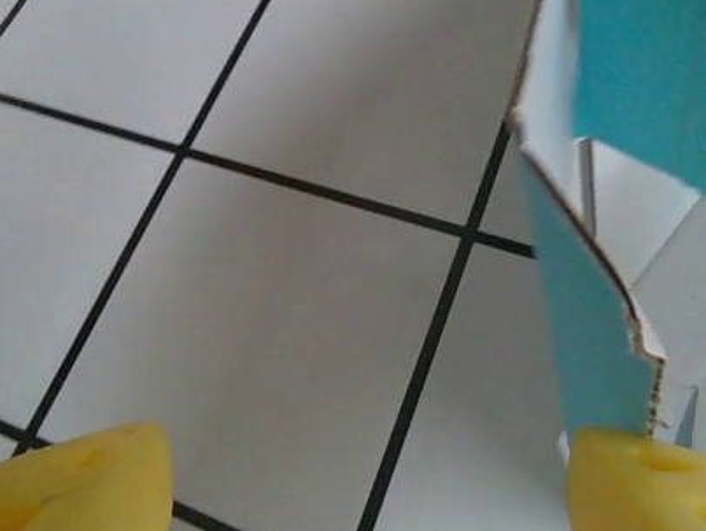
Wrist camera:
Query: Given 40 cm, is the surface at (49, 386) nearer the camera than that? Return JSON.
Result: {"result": true}
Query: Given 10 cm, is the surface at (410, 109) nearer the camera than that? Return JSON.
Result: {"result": false}
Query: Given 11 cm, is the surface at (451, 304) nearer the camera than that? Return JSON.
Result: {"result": false}
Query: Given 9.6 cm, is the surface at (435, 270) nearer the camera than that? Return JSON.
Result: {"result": false}
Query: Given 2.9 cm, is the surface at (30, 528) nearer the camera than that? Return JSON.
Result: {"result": false}
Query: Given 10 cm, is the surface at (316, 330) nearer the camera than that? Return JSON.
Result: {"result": false}
